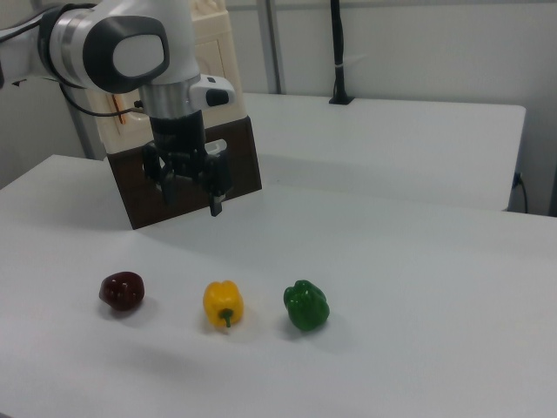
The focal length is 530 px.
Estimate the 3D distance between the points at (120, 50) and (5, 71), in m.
0.148
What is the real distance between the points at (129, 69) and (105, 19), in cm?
5.9
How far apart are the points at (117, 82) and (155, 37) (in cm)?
7.2
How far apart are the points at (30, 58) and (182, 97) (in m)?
0.191
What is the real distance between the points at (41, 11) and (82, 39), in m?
0.121
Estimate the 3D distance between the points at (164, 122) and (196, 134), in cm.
4.7
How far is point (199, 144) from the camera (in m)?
0.768
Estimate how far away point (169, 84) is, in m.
0.699
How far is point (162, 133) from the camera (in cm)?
74.5
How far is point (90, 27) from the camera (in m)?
0.602
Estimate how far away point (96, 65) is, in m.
0.605
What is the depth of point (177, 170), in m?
0.803
